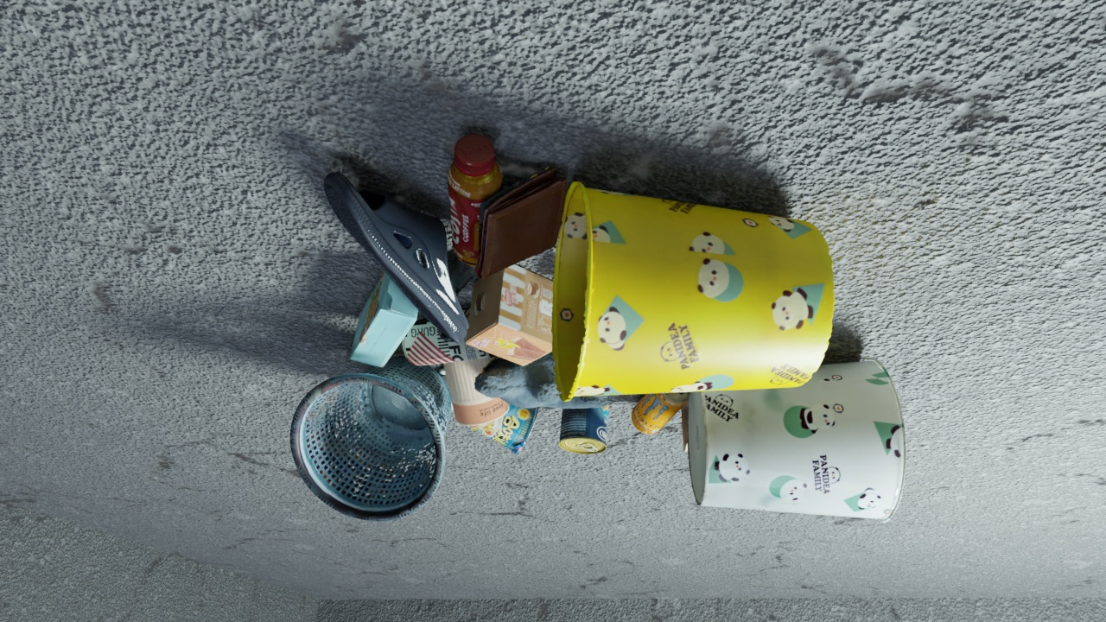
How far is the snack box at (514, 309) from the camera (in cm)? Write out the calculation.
Edges: (516, 264), (517, 364)
Actual size ~ 12.8 cm
Apparent size = sqrt((517 - 516)**2 + (364 - 264)**2) = 100 px
Focal length ~ 790 px
Distance from the camera = focal length * actual size / apparent size = 790 * 12.8 / 100 = 101.1 cm
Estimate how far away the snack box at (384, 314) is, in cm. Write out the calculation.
Edges: (396, 284), (352, 360)
Actual size ~ 11.9 cm
Apparent size = sqrt((396 - 352)**2 + (360 - 284)**2) = 88 px
Distance from the camera = focal length * actual size / apparent size = 790 * 11.9 / 88 = 106.8 cm
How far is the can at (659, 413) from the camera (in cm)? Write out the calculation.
Edges: (643, 433), (684, 393)
Actual size ~ 9.2 cm
Apparent size = sqrt((684 - 643)**2 + (433 - 393)**2) = 57 px
Distance from the camera = focal length * actual size / apparent size = 790 * 9.2 / 57 = 127.5 cm
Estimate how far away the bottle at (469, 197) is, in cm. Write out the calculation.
Edges: (486, 135), (456, 255)
Actual size ~ 13.3 cm
Apparent size = sqrt((486 - 456)**2 + (255 - 135)**2) = 124 px
Distance from the camera = focal length * actual size / apparent size = 790 * 13.3 / 124 = 84.7 cm
